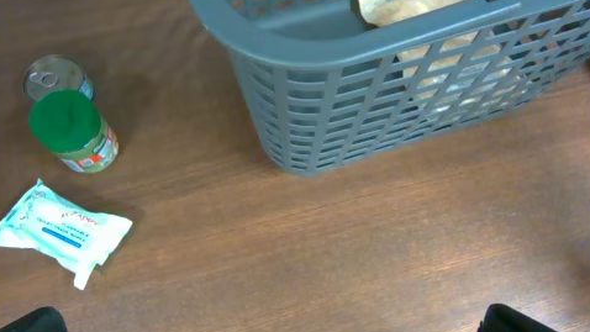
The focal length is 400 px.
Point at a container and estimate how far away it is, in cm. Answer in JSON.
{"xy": [69, 126], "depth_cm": 41.4}
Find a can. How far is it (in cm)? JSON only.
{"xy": [56, 74], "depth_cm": 49.4}
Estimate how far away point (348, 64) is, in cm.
21.6
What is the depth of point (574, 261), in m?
0.450
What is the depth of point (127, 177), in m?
0.481
